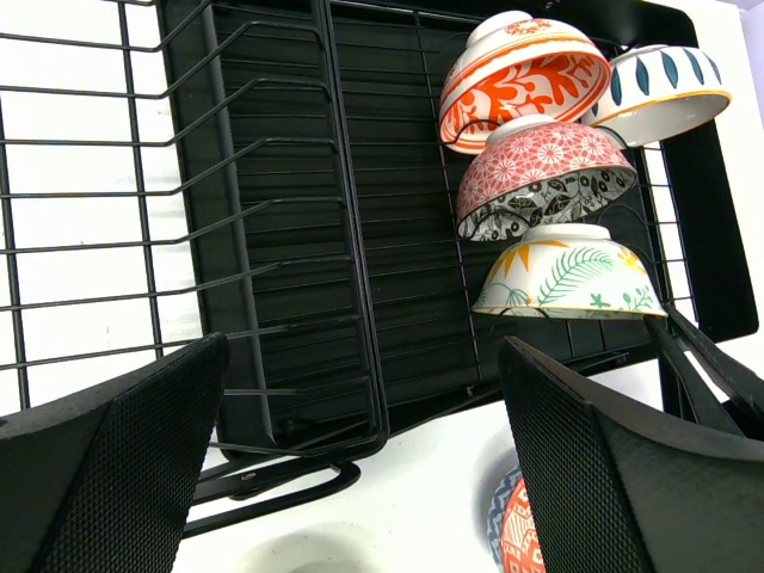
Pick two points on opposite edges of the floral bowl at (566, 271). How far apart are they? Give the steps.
True size ≈ 8.7 cm
Edge pixels: (492, 268), (646, 273)
Size in pixels = sqrt((646 - 492)^2 + (273 - 268)^2) = 154 px
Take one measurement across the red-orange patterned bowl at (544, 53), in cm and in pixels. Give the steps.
True size ≈ 9.5 cm
Edge pixels: (440, 100), (595, 46)
Size in pixels = sqrt((595 - 440)^2 + (100 - 46)^2) = 164 px
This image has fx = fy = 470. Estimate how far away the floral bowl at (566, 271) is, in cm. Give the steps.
Distance = focal length * true size / size in pixels = 470 * 8.7 / 154 = 26.6 cm
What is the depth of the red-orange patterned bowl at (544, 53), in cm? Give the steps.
Distance = focal length * true size / size in pixels = 470 * 9.5 / 164 = 27.2 cm
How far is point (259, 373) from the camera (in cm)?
22.7
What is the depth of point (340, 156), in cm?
18.7
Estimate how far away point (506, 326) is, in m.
0.379
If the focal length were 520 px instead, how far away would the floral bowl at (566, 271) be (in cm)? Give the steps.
Distance = focal length * true size / size in pixels = 520 * 8.7 / 154 = 29.4 cm
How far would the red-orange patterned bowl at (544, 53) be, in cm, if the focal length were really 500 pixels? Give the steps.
Distance = focal length * true size / size in pixels = 500 * 9.5 / 164 = 29.0 cm
